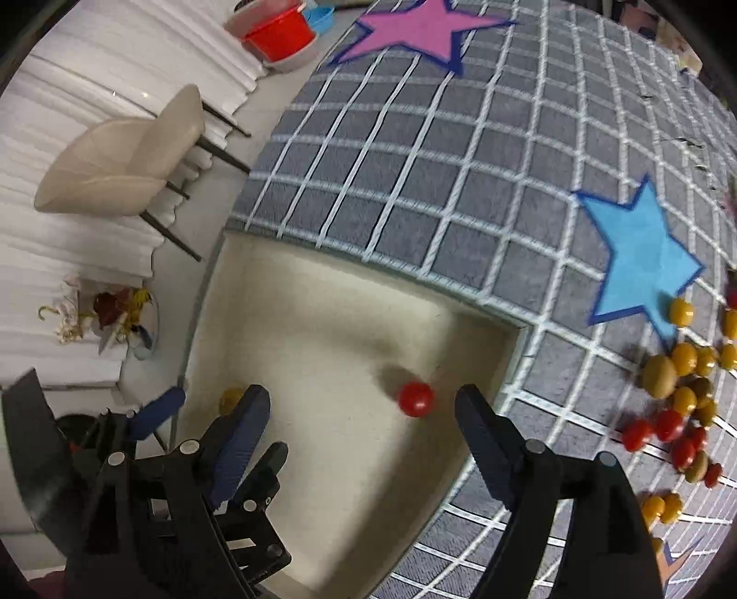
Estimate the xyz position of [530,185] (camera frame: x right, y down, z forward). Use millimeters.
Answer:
(115, -88, 155)

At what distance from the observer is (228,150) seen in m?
1.06

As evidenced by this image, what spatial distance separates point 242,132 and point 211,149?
1.604 ft

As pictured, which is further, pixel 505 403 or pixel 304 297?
pixel 304 297

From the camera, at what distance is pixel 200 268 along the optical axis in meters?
1.02

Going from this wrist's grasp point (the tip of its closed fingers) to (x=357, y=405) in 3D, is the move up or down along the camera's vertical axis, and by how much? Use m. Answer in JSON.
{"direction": "down", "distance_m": 0.023}

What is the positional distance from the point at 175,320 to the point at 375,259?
1.21m

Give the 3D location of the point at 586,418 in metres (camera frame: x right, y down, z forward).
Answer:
(0.144, 0.067, 0.130)

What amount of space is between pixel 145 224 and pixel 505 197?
156.2 cm

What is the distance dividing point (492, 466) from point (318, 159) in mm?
241

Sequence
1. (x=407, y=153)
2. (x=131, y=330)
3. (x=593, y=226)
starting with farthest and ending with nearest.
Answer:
(x=131, y=330) > (x=407, y=153) > (x=593, y=226)

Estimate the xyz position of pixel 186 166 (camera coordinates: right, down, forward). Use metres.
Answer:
(-0.885, -0.744, 1.083)

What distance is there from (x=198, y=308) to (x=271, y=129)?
1.13 m

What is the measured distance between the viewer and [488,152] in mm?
166

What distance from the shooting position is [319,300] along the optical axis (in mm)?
196

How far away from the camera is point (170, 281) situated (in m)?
1.10

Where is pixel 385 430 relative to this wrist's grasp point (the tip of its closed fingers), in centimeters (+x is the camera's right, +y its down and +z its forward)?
(1.4, 3.8, 4.1)

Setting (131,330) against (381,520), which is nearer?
(381,520)

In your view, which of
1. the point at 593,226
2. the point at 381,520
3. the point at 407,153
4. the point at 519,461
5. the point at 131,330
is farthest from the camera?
the point at 131,330

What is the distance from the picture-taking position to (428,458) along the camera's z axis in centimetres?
16.0

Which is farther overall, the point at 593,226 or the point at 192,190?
the point at 192,190

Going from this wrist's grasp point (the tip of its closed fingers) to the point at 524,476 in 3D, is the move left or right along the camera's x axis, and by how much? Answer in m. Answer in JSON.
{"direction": "right", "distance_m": 0.045}

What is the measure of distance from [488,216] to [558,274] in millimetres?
60

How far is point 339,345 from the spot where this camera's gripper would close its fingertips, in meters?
0.06

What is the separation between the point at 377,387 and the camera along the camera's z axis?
17.5 centimetres

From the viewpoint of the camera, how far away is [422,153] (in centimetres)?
18.3

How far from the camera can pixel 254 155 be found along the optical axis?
98.9 centimetres
